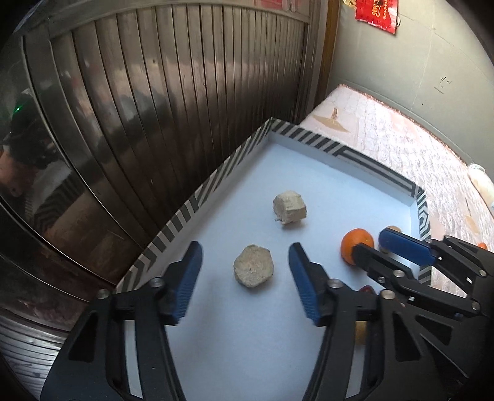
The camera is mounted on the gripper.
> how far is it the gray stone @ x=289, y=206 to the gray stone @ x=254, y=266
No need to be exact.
2 inches
